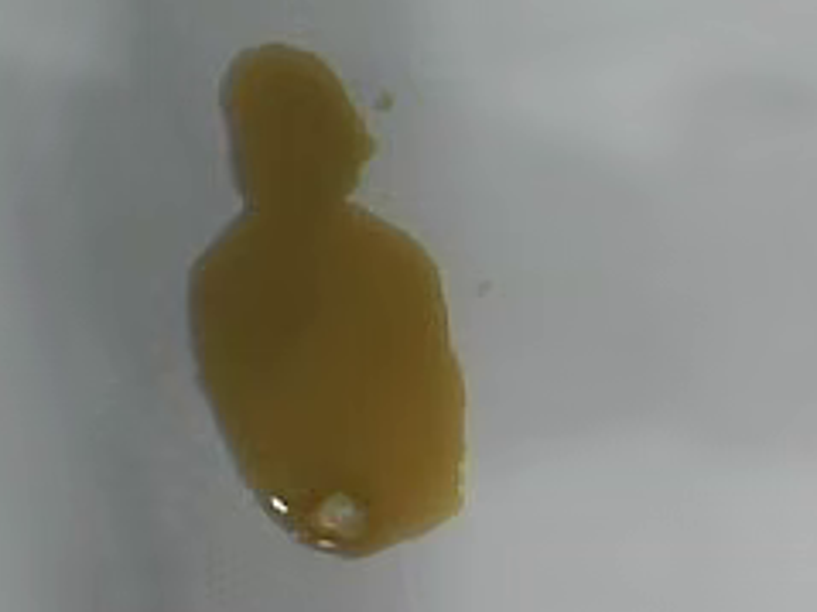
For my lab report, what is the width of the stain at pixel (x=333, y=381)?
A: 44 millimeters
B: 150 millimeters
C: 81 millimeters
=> A
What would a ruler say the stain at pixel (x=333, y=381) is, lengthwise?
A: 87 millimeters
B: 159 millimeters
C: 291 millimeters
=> A
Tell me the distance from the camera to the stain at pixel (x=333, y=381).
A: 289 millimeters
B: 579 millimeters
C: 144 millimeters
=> A
